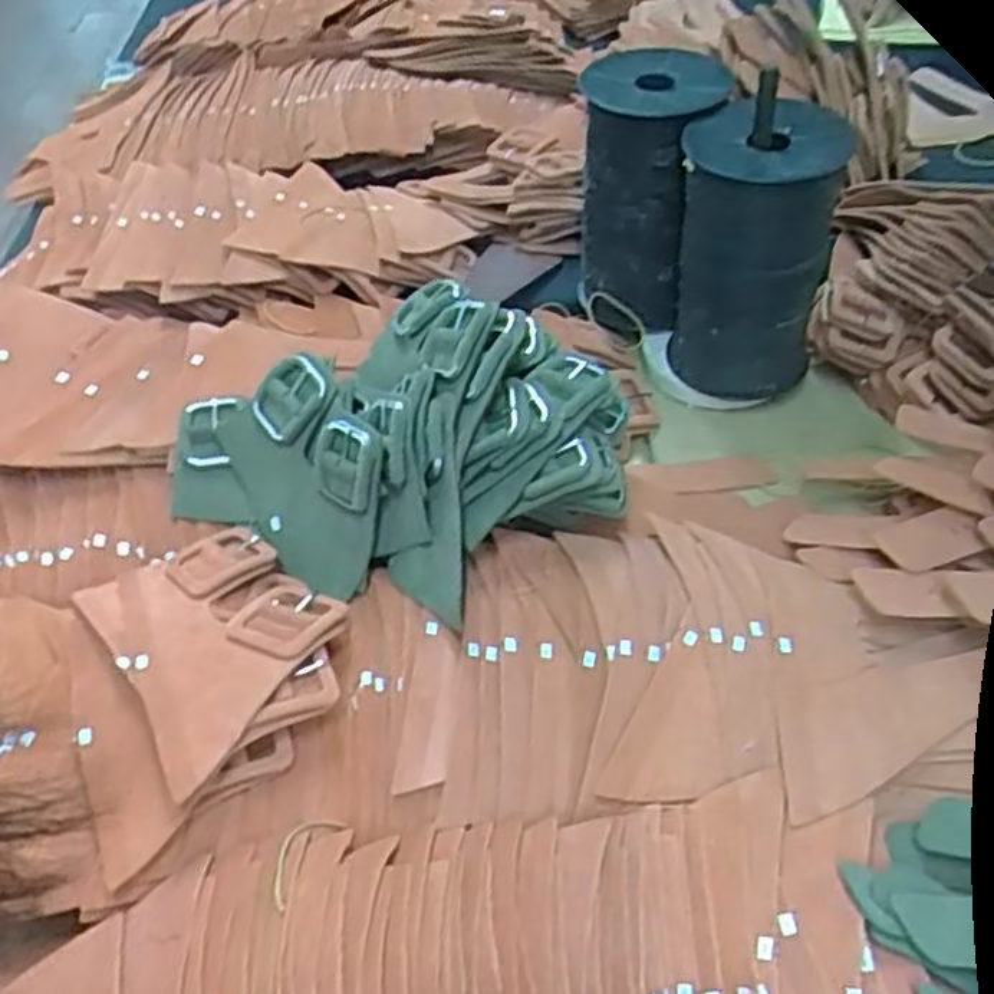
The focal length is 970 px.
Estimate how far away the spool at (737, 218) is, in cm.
64.4
